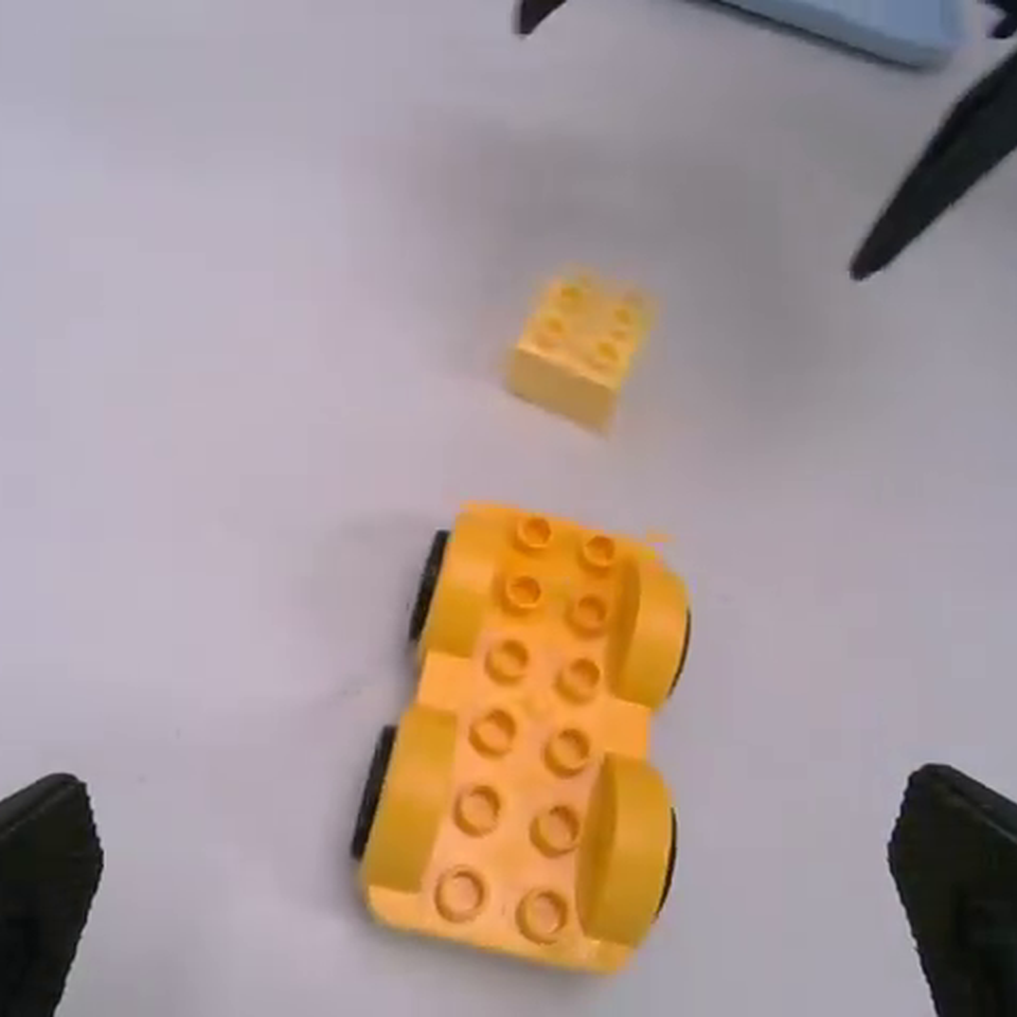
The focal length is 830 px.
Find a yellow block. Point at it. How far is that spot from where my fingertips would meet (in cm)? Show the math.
Where the fingertips would meet: at (499, 816), depth ≈ 9.5 cm
Yellow block: at (522, 837), depth ≈ 16.4 cm
Ahead = object depth − fingertip depth = 16.4 − 9.5 = 6.9 cm
Right of the fingertips ≈ 0.5 cm
Down from the fingertips ≈ 2.9 cm
Straight-line distance = √(ahead² + right² + down²) = √(6.9² + 0.5² + 2.9²) = 7.5 cm
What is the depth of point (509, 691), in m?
0.18
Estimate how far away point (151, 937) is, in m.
0.16
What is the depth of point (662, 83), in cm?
35.3
